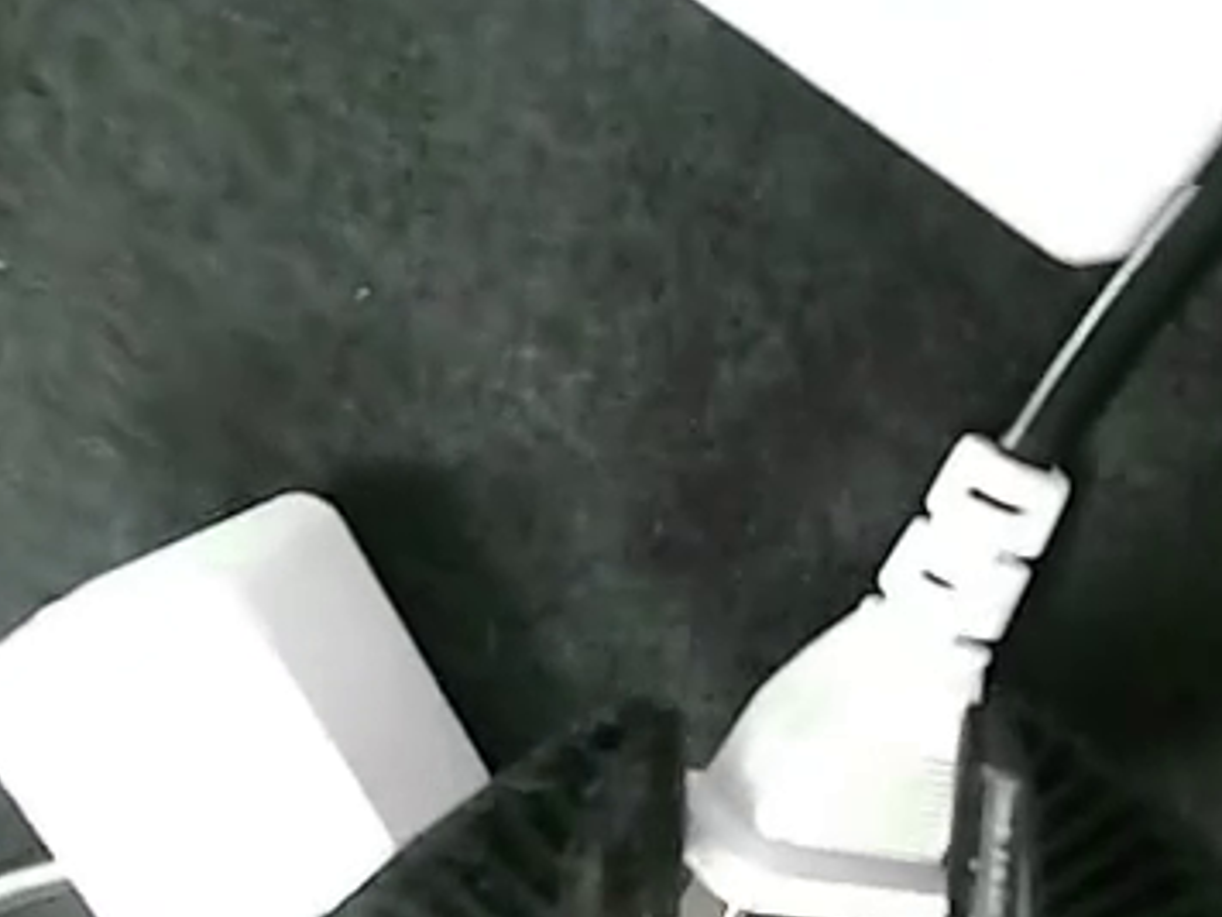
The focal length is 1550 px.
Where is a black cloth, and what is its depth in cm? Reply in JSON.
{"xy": [269, 159], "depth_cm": 12.3}
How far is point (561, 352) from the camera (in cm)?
12.1
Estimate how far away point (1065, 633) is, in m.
0.12
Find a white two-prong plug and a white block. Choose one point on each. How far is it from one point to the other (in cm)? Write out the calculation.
White two-prong plug: pixel (818, 812), depth ≈ 11.9 cm
White block: pixel (224, 733), depth ≈ 11.7 cm
Gap across the image ≈ 4.5 cm
Depth gap = 11.9 - 11.7 = 0.2 cm
Straight-line distance = sqrt(gap across the image^2 + depth gap^2) = sqrt(4.5^2 + 0.2^2) = 4.5 cm
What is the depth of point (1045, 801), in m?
0.11
